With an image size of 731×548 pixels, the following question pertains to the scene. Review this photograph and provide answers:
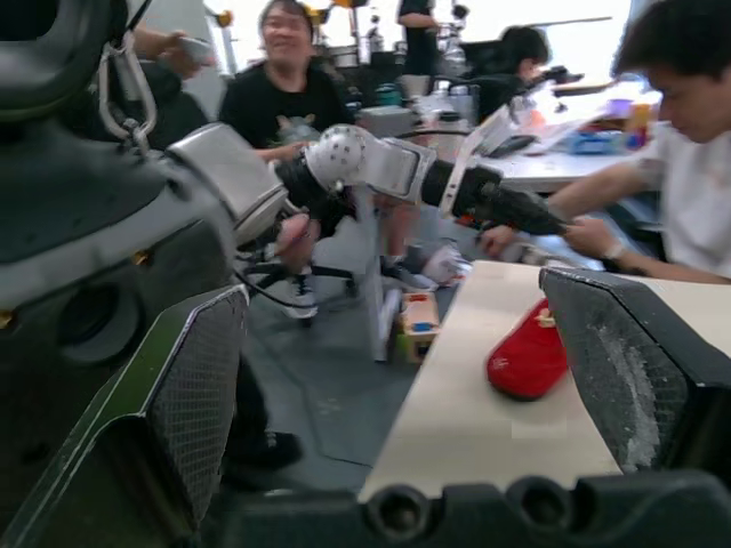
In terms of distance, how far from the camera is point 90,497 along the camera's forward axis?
0.181ft

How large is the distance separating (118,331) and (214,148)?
151 mm

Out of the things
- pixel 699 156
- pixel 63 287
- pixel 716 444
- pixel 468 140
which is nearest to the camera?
pixel 716 444

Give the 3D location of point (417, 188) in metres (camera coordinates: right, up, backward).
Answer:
(0.055, 0.084, -0.452)

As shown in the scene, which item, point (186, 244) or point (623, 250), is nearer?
point (186, 244)

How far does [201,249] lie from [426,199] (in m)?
0.25

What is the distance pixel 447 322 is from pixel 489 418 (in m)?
0.16

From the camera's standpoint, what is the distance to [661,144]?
1.07m

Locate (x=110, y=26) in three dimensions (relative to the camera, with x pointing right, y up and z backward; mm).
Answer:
(-126, 123, -222)

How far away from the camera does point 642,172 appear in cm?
110.9

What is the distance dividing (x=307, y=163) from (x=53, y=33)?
268mm

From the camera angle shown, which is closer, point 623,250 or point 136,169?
point 136,169

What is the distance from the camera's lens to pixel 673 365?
62 mm

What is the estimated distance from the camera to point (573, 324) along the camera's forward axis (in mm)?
89

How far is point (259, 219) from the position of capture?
35.4 centimetres

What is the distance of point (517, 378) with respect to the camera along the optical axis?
1.398ft

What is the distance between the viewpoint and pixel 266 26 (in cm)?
130.1

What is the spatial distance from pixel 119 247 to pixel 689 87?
3.178 ft

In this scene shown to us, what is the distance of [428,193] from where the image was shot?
45.1 cm

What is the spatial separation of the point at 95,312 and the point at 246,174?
0.16 meters

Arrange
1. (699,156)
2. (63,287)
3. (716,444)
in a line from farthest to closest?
(699,156) → (63,287) → (716,444)

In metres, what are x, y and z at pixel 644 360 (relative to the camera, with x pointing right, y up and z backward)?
(0.043, -0.014, -0.067)
